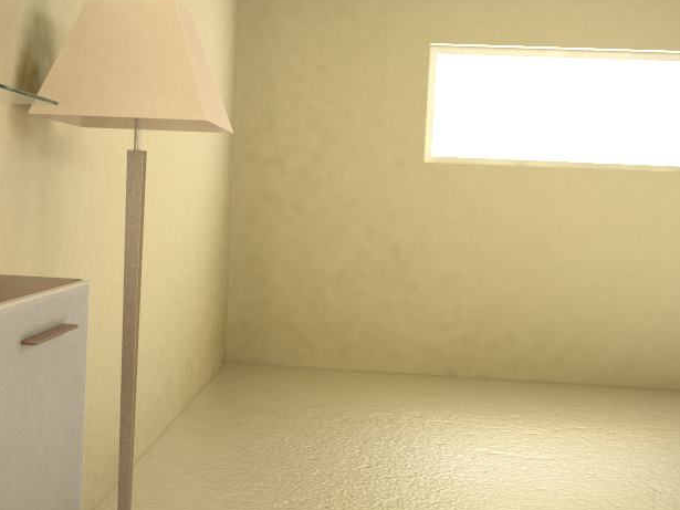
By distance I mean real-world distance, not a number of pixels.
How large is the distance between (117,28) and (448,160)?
4.67 metres

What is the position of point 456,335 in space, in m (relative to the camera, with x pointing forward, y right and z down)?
(7.13, 0.83, 0.58)

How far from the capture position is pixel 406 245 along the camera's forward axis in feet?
23.3

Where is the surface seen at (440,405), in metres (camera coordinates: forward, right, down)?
(6.12, 0.62, 0.93)

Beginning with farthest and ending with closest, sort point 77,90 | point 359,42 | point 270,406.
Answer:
1. point 359,42
2. point 270,406
3. point 77,90

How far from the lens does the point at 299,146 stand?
709cm

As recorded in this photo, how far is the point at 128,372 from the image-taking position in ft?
9.51

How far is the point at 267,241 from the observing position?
714 centimetres

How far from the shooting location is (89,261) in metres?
3.51

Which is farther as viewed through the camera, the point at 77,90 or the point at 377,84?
the point at 377,84

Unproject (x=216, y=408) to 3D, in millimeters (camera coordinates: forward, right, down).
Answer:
(5658, -719, 893)

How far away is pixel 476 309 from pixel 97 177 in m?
4.06

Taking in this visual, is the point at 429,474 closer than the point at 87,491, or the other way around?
the point at 87,491

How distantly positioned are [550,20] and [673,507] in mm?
3846

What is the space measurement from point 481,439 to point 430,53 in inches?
120

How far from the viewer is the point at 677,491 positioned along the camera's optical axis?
4513 mm

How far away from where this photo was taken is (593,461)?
4956mm

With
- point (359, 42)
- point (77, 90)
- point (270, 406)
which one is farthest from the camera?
point (359, 42)

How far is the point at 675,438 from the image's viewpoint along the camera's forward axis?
18.3ft

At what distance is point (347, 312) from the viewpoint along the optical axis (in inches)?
281

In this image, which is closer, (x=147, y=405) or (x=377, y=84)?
(x=147, y=405)

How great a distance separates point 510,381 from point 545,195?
1.35m

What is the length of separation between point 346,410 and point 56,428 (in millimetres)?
3890
